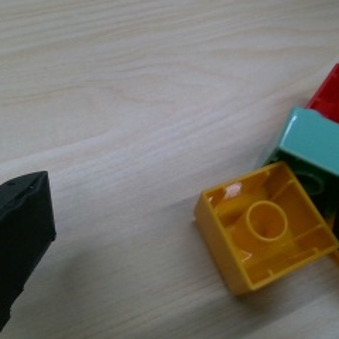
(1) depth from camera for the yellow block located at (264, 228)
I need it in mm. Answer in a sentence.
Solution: Measured from the camera, the yellow block located at (264, 228) is 104 millimeters away.
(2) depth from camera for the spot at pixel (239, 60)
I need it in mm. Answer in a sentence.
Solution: Measured from the camera, the spot at pixel (239, 60) is 155 millimeters away.
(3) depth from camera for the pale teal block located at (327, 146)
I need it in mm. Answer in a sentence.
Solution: Measured from the camera, the pale teal block located at (327, 146) is 97 millimeters away.
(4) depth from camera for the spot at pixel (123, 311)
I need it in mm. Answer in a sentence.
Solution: Measured from the camera, the spot at pixel (123, 311) is 100 millimeters away.
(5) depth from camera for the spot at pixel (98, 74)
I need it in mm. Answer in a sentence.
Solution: Measured from the camera, the spot at pixel (98, 74) is 145 millimeters away.
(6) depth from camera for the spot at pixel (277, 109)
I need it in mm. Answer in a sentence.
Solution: Measured from the camera, the spot at pixel (277, 109) is 142 millimeters away.
